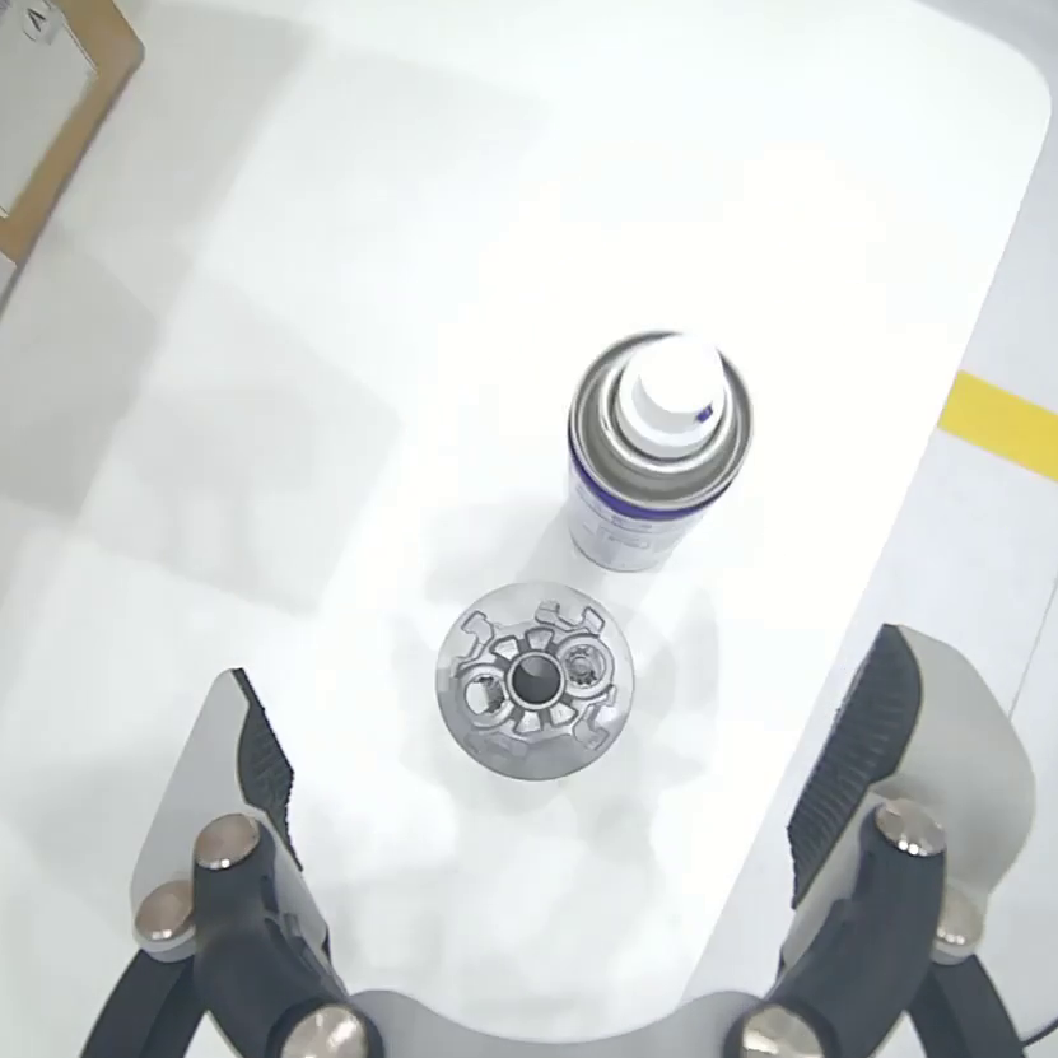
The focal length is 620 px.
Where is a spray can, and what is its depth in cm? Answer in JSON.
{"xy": [660, 419], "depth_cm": 12.9}
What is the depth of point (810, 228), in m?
0.246
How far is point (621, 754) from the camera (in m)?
0.237
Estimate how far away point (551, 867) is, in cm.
23.5
